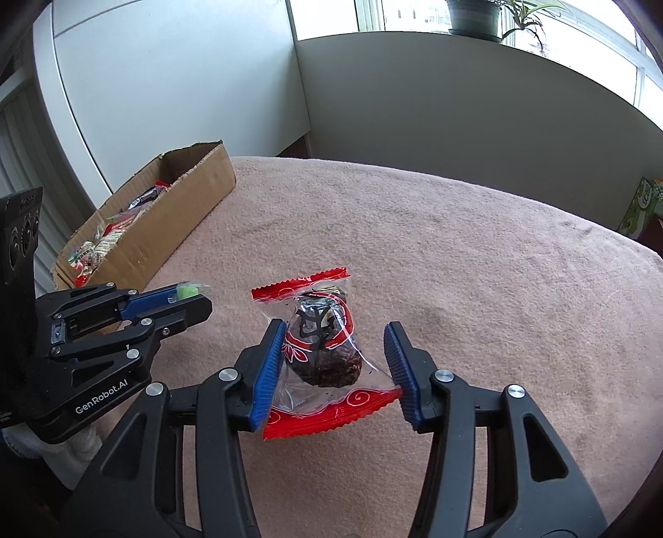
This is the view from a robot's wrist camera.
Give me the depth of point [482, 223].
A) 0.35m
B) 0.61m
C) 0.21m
C
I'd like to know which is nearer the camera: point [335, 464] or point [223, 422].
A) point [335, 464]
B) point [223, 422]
B
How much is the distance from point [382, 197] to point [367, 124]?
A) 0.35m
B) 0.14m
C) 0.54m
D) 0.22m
C
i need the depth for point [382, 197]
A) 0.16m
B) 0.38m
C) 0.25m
C
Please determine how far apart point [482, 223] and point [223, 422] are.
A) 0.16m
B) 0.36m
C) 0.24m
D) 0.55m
C
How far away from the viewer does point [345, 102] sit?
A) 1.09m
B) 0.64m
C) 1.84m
B
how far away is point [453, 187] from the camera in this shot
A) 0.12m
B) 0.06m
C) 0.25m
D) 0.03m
C
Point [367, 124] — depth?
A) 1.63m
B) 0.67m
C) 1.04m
B
